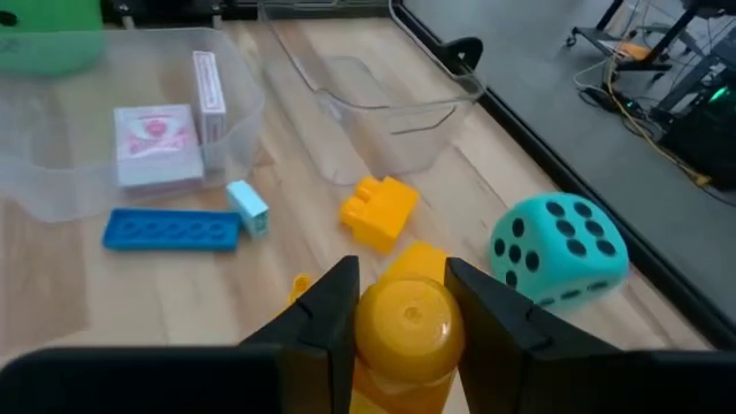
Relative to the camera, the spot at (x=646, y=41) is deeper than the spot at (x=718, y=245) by 120.2 cm.
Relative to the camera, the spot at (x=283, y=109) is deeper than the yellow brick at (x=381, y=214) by 10.7 cm.
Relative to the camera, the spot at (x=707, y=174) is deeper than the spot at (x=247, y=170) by 189.9 cm.
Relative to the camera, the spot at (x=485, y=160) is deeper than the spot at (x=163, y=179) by 15.0 cm.
